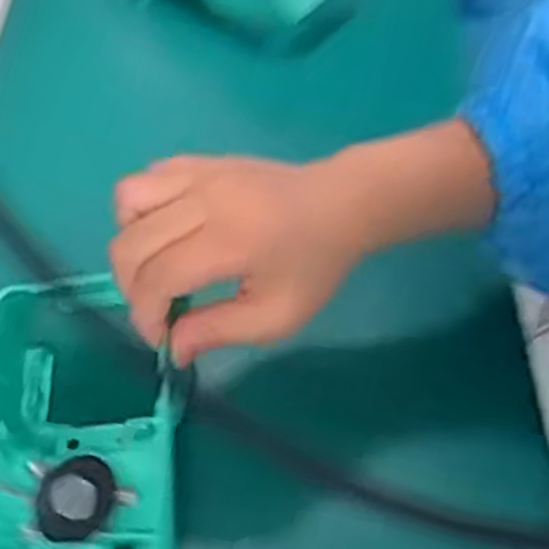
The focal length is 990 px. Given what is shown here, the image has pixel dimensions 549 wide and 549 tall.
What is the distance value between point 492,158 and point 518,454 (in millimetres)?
133

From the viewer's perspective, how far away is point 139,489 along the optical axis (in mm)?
380

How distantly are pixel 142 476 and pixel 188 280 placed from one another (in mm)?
78

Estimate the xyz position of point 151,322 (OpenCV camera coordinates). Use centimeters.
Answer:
(-4.8, 1.9, 38.3)

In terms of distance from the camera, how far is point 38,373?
44.3cm

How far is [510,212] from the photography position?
1.366 feet

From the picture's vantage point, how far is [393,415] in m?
0.457

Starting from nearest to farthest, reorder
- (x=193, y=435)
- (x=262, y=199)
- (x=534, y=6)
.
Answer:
(x=262, y=199) < (x=193, y=435) < (x=534, y=6)

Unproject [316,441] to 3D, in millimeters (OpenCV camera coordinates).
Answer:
(18, 74, 451)

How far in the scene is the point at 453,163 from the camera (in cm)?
41.4

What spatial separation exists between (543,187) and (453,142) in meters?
0.040

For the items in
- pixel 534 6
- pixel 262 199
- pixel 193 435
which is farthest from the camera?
pixel 534 6

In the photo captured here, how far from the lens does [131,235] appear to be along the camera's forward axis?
1.262ft

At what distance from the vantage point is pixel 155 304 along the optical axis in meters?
0.380

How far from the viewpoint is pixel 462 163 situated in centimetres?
41.3

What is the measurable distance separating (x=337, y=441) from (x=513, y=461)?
77 mm

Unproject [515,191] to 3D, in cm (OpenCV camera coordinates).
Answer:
(9.6, -3.4, 41.1)

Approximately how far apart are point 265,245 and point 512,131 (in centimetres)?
11.4

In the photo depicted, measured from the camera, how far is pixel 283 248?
38.8cm

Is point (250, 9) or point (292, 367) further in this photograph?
point (250, 9)

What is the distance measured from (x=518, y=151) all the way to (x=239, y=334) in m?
0.134

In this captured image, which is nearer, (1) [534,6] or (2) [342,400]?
(2) [342,400]

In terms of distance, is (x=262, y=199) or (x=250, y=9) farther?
(x=250, y=9)
